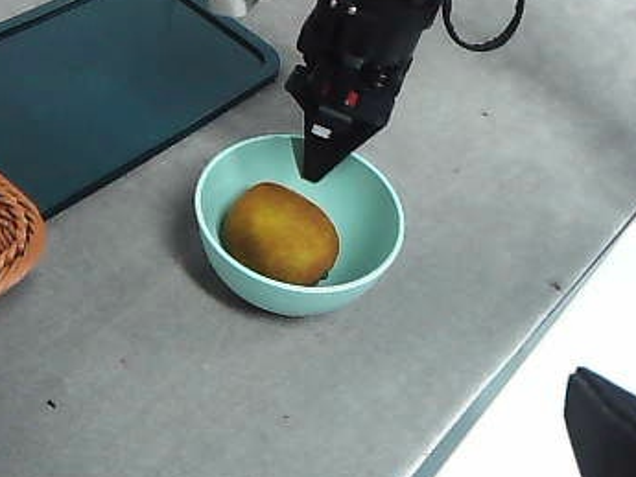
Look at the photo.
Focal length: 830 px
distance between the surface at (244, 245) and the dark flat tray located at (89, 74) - 19.6 cm
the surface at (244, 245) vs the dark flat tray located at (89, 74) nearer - the surface at (244, 245)
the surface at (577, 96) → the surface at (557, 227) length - 15.5 cm
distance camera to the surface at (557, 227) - 58.7 cm
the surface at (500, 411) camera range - 48.5 cm
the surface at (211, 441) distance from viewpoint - 43.3 cm
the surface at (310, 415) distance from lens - 45.5 cm
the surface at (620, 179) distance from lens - 63.3 cm
